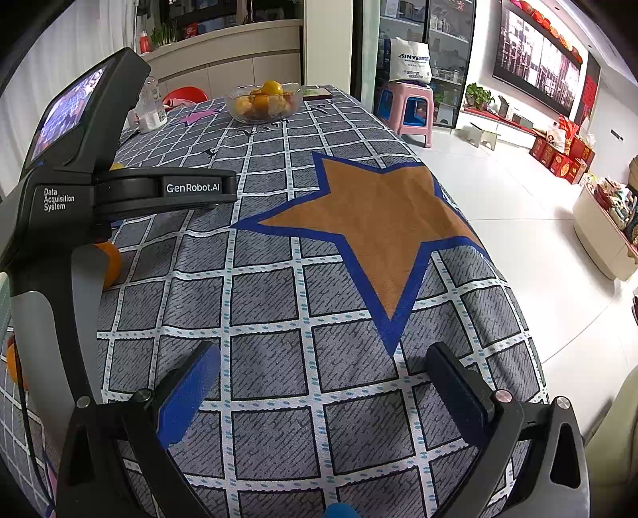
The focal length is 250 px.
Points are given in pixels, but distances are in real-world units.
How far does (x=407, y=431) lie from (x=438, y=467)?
0.025 m

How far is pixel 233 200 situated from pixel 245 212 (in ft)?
0.131

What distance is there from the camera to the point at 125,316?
4.73 inches

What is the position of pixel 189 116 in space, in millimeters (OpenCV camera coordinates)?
(-277, -326, 386)

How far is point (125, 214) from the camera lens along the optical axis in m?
0.079

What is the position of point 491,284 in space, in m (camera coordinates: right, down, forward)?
(0.105, 0.007, 0.126)

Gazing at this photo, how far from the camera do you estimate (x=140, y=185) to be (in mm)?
79

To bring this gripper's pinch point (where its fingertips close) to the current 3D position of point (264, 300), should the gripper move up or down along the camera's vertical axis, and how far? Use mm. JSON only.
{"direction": "up", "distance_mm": 21}

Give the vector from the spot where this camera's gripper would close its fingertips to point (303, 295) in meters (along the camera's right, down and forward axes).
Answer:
(-0.011, -0.024, 0.003)

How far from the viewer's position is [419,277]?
0.441 feet

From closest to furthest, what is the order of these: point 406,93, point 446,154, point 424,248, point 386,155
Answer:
point 424,248 < point 386,155 < point 406,93 < point 446,154

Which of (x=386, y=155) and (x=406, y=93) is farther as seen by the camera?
(x=406, y=93)

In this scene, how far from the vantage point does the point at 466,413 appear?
65 millimetres

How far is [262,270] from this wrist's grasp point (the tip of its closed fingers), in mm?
54

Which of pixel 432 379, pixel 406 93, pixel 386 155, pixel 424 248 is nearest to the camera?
pixel 432 379

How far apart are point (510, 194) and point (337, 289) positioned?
1731 millimetres

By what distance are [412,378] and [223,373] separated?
90mm

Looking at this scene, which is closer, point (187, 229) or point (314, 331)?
point (314, 331)

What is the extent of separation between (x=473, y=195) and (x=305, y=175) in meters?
1.344

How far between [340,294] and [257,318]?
46 mm

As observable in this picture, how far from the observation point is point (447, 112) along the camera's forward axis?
161.8 cm

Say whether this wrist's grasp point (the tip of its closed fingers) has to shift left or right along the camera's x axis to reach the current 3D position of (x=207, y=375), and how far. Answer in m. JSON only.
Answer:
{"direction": "left", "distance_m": 0.050}

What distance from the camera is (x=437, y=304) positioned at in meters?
0.124

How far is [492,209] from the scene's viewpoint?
3.589 ft

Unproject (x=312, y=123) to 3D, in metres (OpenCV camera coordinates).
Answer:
(-0.013, -0.203, 0.292)

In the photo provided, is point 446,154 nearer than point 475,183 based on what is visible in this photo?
No

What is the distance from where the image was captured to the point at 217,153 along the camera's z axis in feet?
0.799
